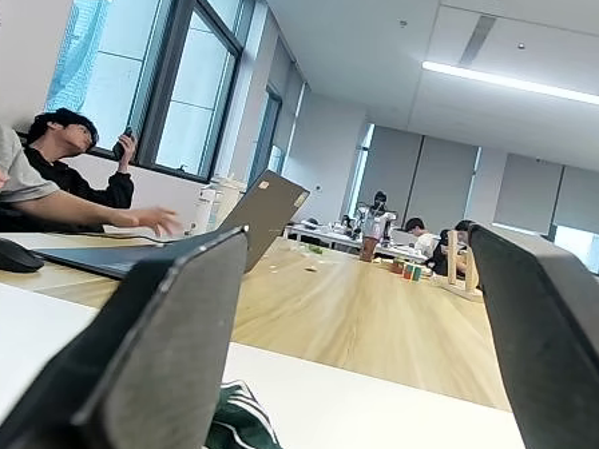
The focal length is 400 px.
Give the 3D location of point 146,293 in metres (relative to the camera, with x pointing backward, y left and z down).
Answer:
(-0.065, 0.023, 0.011)

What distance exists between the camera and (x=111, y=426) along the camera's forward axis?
0.176 ft

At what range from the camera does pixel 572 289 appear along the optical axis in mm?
61

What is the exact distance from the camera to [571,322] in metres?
0.057

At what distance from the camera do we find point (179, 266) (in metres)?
0.070

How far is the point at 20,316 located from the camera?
38.2 centimetres

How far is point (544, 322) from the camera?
0.063 meters

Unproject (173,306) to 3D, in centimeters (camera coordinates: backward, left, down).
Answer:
(-6.8, 2.0, 1.3)

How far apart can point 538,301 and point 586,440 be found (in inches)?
0.84

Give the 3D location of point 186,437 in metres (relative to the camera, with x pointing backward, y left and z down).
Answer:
(-0.072, 0.019, 0.037)

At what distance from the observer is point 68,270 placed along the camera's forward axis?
0.596m

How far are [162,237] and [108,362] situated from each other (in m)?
1.026

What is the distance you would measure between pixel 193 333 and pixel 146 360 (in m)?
0.014

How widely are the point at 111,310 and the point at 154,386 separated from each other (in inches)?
0.51

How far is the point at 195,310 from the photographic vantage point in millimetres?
75

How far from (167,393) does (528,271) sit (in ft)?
0.209

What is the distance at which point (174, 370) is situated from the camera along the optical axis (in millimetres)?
68

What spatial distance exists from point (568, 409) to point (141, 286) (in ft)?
0.225
